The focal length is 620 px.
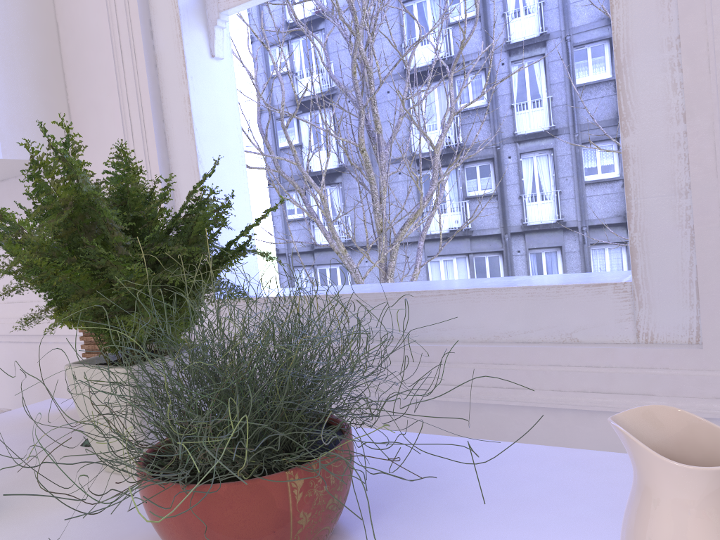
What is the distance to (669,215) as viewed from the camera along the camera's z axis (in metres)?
1.04

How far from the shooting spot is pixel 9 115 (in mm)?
1675

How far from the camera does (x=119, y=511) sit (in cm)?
81

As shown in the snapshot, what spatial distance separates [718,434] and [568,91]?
414 cm

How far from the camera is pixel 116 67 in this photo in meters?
1.67

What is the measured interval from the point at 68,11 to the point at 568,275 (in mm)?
1540

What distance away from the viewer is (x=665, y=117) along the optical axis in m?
1.03

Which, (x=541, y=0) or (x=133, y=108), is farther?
(x=541, y=0)

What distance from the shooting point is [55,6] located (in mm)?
1802

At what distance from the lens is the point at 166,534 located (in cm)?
62

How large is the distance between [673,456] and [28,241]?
2.74ft

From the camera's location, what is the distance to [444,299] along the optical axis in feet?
4.21

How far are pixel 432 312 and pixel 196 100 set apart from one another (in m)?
0.85

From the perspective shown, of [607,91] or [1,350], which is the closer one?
[1,350]

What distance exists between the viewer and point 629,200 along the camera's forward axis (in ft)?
3.52

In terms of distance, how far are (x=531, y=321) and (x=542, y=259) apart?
3.45 metres

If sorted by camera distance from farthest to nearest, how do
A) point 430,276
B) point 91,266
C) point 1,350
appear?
point 430,276
point 1,350
point 91,266

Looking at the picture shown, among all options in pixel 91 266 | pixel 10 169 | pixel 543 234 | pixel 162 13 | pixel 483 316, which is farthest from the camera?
pixel 543 234

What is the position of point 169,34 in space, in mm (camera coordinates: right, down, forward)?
(-493, -610, 1618)

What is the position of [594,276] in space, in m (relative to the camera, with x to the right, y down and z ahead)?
(0.46, 0.01, 1.21)

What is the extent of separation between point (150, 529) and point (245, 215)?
1107mm

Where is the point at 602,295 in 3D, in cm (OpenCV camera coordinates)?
(43, 5, 111)

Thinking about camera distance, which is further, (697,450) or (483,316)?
(483,316)
